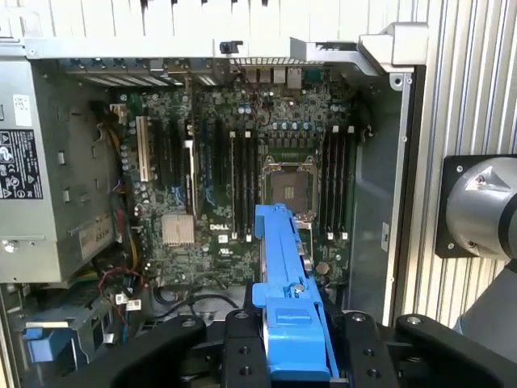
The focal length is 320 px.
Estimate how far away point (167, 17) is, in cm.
41.8
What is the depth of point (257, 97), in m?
0.426
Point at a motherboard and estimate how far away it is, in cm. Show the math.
Pixel: (208, 153)
Opposite edges: (124, 178), (353, 175)
Span in the image = √((353 − 124)² + (178 − 175)²) = 229 px
Physical span ≈ 32.2 cm
Depth = focal length × physical span / span in the image = 320 × 32.2 / 229 = 45.0 cm
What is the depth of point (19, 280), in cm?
31.8
